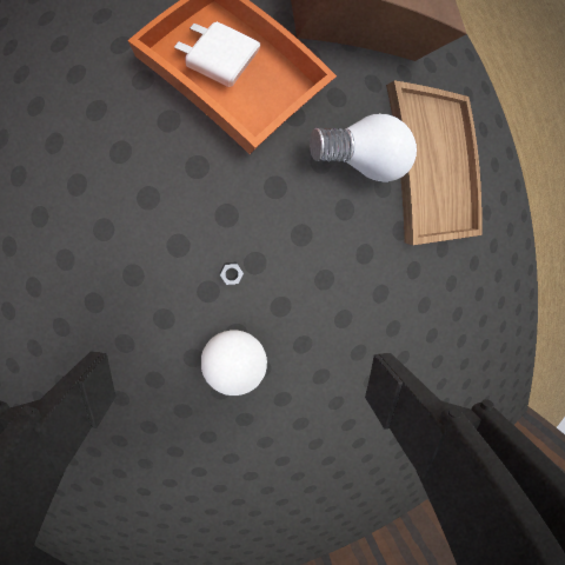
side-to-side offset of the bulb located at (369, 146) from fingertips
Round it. right by 4 inches
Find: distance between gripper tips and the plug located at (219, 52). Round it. 9 inches
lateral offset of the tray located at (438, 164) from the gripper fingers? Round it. right by 8 inches
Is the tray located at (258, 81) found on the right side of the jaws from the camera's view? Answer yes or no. yes
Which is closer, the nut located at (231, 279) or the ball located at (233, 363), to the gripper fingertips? the ball
